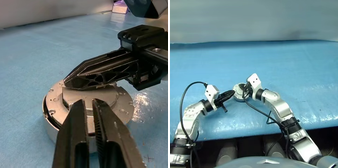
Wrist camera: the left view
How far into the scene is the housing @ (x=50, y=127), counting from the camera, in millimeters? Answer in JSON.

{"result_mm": 122}

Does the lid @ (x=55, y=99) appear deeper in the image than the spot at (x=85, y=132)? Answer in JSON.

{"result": true}

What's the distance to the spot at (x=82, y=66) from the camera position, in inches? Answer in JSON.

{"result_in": 5.3}

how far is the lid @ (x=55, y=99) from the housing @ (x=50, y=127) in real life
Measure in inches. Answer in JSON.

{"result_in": 1.1}

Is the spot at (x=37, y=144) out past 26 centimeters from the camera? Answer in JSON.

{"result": false}

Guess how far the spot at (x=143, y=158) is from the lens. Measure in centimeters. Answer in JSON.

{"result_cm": 13.6}

